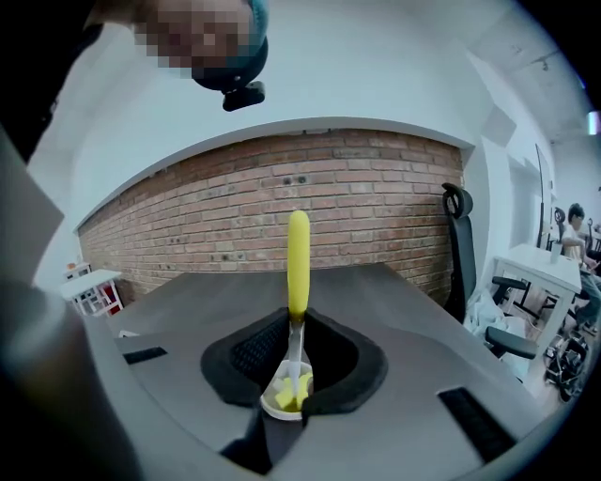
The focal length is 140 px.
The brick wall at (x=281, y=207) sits 67 cm from the camera.
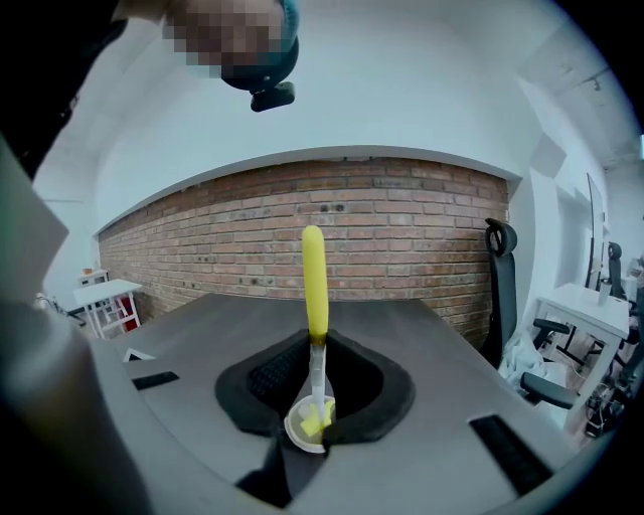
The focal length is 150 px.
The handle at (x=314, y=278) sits 10 cm from the camera.
